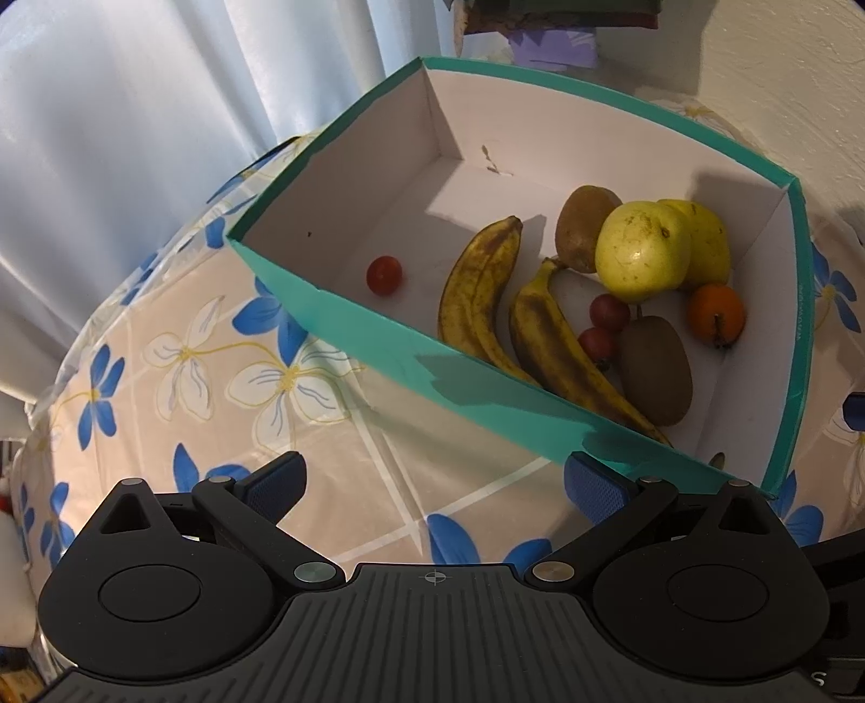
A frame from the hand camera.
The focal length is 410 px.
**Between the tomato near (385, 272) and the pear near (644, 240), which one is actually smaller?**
the tomato

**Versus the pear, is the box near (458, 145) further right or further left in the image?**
left

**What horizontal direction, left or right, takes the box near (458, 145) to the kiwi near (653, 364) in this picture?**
right

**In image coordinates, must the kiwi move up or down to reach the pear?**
up

